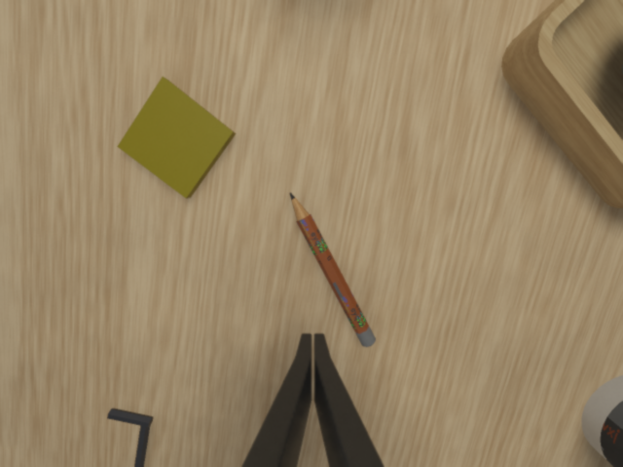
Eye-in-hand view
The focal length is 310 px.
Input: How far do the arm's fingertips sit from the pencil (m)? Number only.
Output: 0.062
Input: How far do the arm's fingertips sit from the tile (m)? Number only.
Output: 0.145
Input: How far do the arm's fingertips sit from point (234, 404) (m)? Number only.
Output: 0.120
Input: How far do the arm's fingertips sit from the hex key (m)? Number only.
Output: 0.168
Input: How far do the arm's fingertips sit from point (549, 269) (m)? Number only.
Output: 0.169
